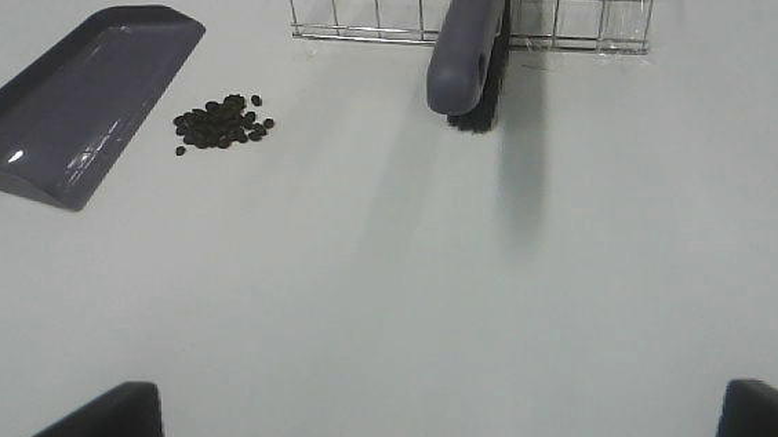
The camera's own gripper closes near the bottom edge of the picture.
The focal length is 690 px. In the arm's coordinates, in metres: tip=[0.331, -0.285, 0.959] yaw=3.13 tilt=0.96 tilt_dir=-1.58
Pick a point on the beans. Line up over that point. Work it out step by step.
Beans: at (222, 122)
Going straight down, the gripper lands: below the image
Gap right in the image ≈ -0.155 m
Gap up in the image ≈ 0.331 m
Image right, in the arm's axes = (cos(yaw), sin(yaw)) = (cos(3.13), sin(3.13)) = (-1.000, 0.012)
Image up, in the arm's axes = (-sin(yaw), cos(yaw)) = (-0.012, -1.000)
Move = gap right × image right + gap up × image up = -0.155 × (-1.000, 0.012) + 0.331 × (-0.012, -1.000) = (0.151, -0.333) m
Target = tip + move = (0.331, -0.285) + (0.151, -0.333) = (0.482, -0.618) m
Distance to move = √(0.151² + (-0.333)²) = 0.366 m
Lined up to begin with (within 0.02 m)? 0.366 ≥ 0.02, so no
